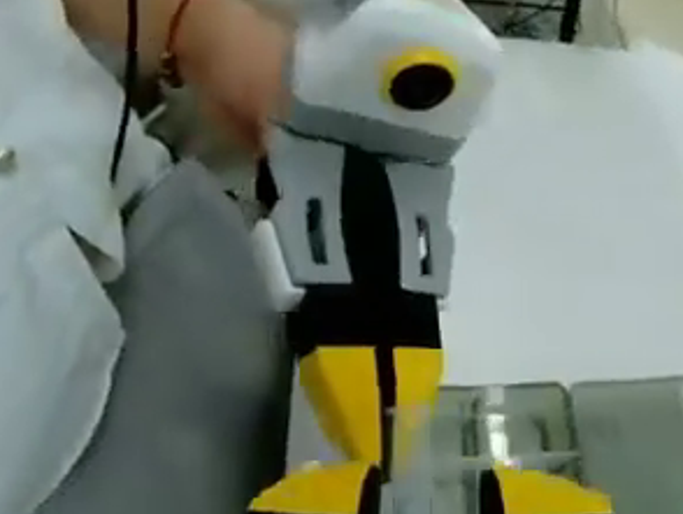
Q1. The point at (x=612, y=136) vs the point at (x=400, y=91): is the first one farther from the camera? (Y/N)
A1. Y

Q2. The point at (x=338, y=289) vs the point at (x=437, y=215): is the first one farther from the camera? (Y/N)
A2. N

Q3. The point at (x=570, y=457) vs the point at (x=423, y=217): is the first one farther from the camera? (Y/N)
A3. Y

